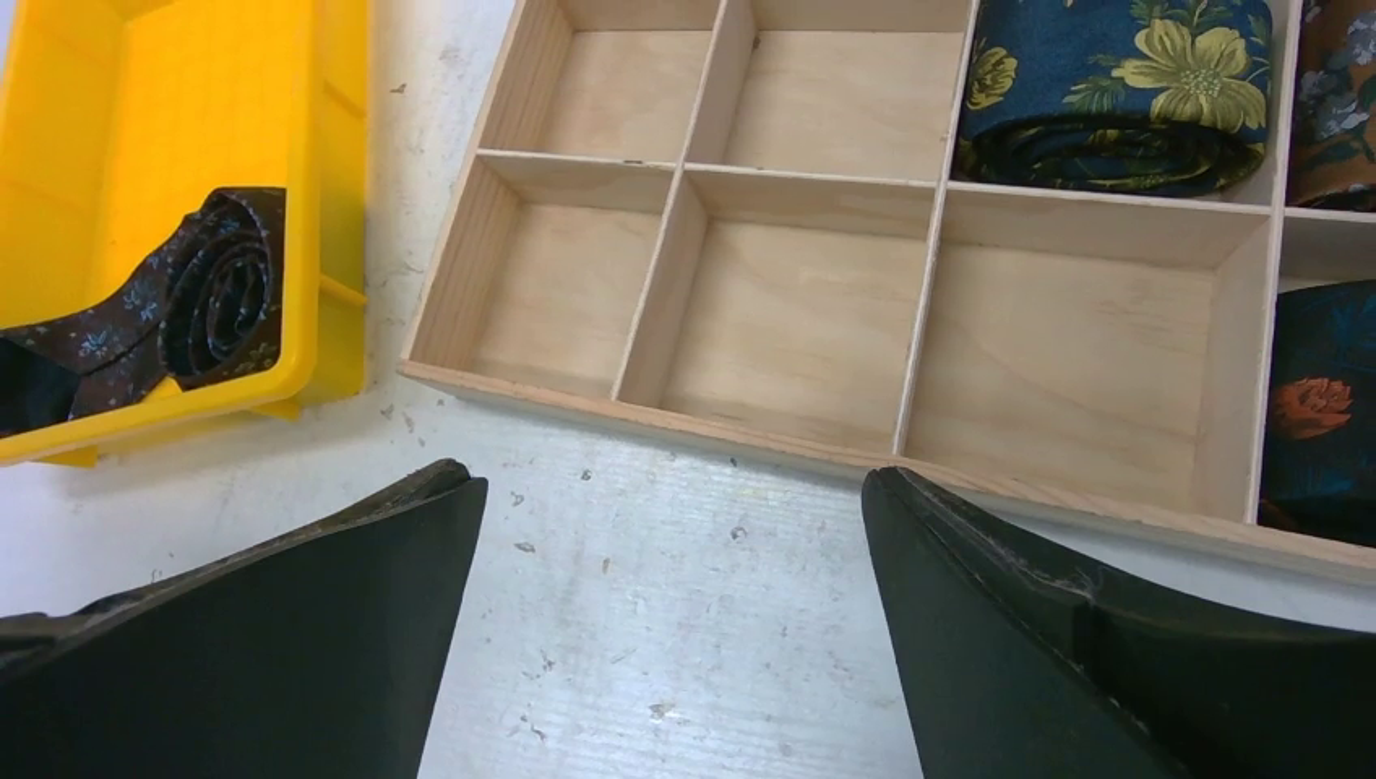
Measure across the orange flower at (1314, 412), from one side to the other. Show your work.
True size ≈ 1.8 cm
Edge pixels: (1308, 379), (1319, 435)
Apparent size = √((1319 − 1308)² + (435 − 379)²) = 57 px
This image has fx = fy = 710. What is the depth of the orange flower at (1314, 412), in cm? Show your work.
Depth = focal length × true size / apparent size = 710 × 1.8 / 57 = 22.4 cm
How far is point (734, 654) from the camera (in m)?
0.30
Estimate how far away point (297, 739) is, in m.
0.08
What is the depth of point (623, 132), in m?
0.38
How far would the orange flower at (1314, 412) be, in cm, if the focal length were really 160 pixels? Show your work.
Depth = focal length × true size / apparent size = 160 × 1.8 / 57 = 5.1 cm
